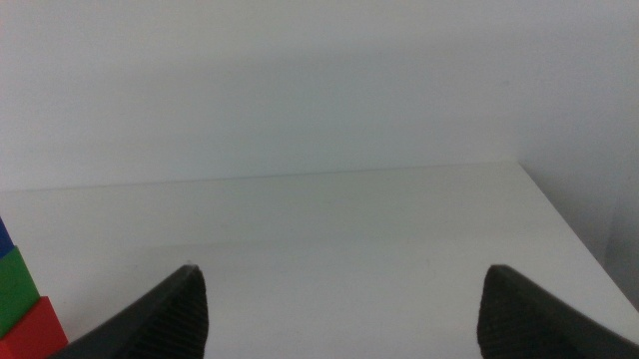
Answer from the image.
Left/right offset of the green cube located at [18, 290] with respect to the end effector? 23.5 cm left
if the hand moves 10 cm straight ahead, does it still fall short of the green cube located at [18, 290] yes
